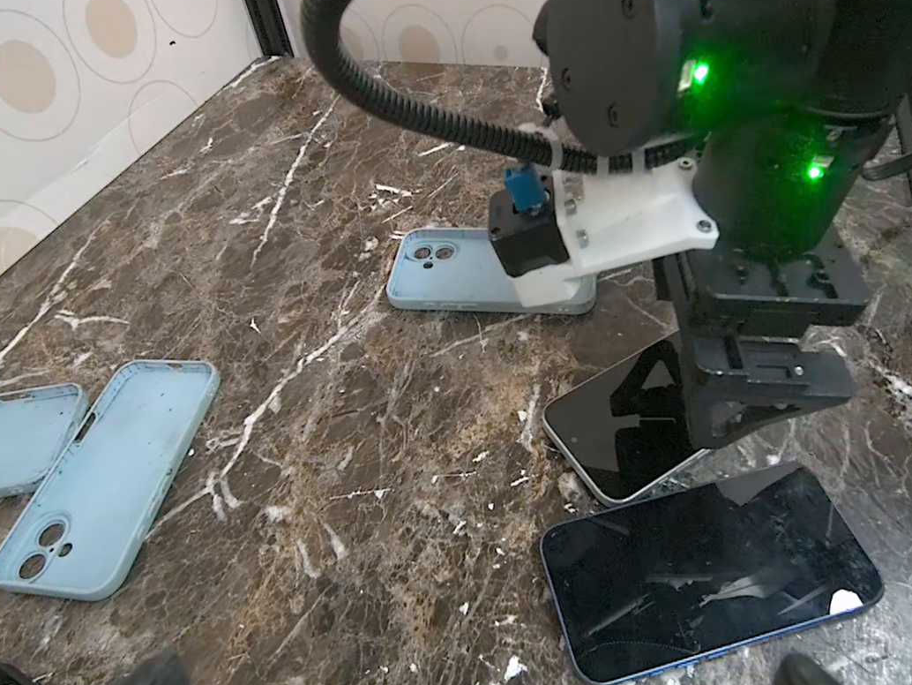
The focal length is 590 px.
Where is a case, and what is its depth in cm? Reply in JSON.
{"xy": [66, 554], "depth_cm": 33.0}
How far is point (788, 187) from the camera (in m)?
0.214
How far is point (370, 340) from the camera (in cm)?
41.0
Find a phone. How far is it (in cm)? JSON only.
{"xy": [695, 573], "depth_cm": 27.6}
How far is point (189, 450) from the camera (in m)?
0.368
